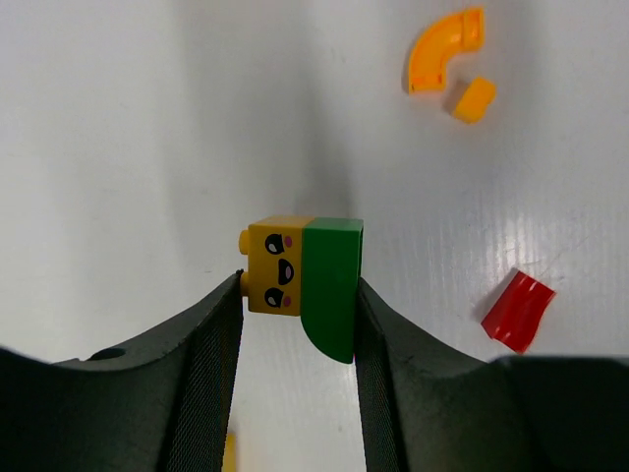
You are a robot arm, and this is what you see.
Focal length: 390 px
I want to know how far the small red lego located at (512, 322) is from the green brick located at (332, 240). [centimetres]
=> 10.0 cm.
